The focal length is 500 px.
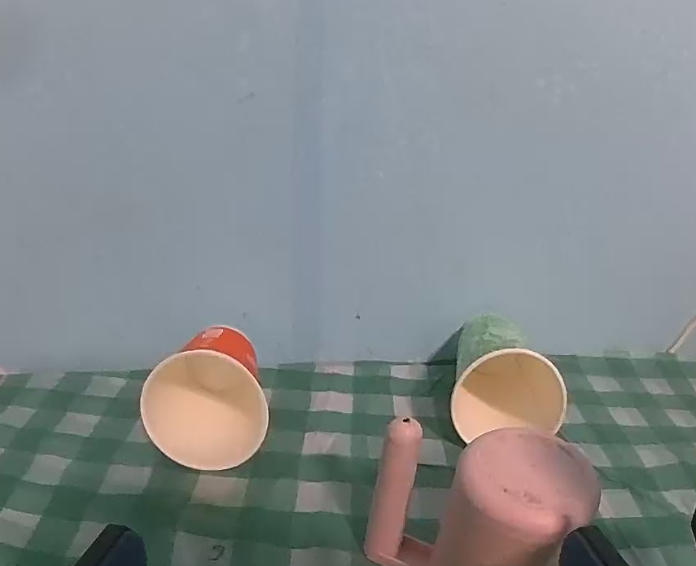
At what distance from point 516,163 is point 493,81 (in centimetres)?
7.6

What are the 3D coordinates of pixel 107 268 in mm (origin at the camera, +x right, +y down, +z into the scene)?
(-216, -21, 417)

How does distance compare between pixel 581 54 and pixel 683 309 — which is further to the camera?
pixel 683 309

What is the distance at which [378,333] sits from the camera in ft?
1.529

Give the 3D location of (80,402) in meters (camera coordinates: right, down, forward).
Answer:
(-0.236, 0.095, 0.385)

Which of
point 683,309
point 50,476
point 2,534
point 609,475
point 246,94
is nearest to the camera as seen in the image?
point 2,534

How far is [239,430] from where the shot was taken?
337mm

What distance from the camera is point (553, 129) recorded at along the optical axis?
41.1cm

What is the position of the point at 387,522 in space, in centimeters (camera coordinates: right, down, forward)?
(2.1, 12.3, 23.8)

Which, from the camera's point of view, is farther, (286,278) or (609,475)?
(286,278)

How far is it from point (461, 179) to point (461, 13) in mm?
148

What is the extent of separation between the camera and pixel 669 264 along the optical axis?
46.6 centimetres

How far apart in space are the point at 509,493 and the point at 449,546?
0.139 feet

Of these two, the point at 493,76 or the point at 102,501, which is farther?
the point at 493,76

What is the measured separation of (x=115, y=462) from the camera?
31.7 centimetres

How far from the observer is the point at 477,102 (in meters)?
0.399

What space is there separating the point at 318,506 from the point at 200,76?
0.337 meters

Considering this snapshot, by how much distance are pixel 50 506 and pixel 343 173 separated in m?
0.338

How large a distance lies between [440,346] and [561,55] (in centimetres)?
30.1

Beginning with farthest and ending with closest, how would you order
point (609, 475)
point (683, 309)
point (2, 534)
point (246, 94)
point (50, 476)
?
point (683, 309) > point (246, 94) > point (609, 475) > point (50, 476) > point (2, 534)

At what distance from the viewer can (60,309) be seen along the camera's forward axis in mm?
423

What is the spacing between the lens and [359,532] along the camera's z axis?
27.3cm

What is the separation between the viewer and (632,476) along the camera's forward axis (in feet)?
1.053
